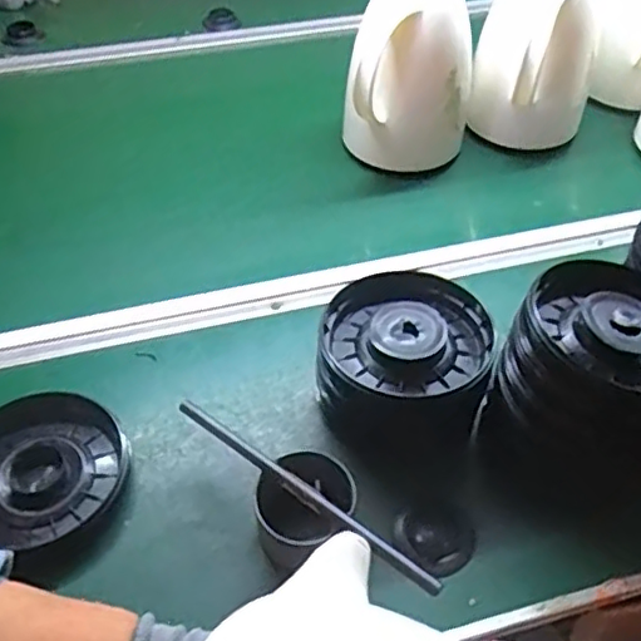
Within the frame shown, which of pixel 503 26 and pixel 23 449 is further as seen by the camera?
pixel 503 26

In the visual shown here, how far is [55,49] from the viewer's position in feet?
3.026

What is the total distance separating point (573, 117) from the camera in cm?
86.9

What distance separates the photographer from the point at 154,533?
56.2cm

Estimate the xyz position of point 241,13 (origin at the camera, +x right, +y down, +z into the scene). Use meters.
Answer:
(-0.120, -0.468, 1.066)

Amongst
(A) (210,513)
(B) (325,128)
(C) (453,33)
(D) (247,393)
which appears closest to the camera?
(A) (210,513)

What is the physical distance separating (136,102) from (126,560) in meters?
0.545

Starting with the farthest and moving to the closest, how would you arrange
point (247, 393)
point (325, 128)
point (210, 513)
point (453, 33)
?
point (325, 128) > point (453, 33) > point (247, 393) > point (210, 513)

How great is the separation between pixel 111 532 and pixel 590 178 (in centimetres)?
68.4

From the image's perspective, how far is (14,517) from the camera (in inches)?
21.87

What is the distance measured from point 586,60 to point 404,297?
43.1cm

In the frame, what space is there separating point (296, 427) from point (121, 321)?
0.202 m

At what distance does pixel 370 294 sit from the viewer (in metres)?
0.615

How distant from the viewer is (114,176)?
31.43 inches

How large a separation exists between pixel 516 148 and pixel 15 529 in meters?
0.662

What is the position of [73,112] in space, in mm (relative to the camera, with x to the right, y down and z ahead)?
(-303, -255, 860)

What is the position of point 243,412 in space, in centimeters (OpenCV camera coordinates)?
(-6.7, 8.0, 63.2)

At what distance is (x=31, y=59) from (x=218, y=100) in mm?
258

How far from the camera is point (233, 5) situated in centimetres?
105.5

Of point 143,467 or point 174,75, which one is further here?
point 174,75

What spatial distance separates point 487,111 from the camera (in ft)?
2.721

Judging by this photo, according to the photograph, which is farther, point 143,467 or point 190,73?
point 190,73

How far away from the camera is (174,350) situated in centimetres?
67.4
